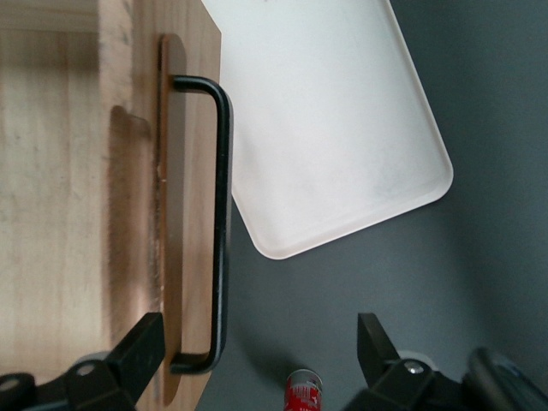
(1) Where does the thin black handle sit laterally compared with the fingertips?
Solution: 4.1 cm to the left
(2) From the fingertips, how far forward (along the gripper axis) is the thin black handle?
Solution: 1.7 cm
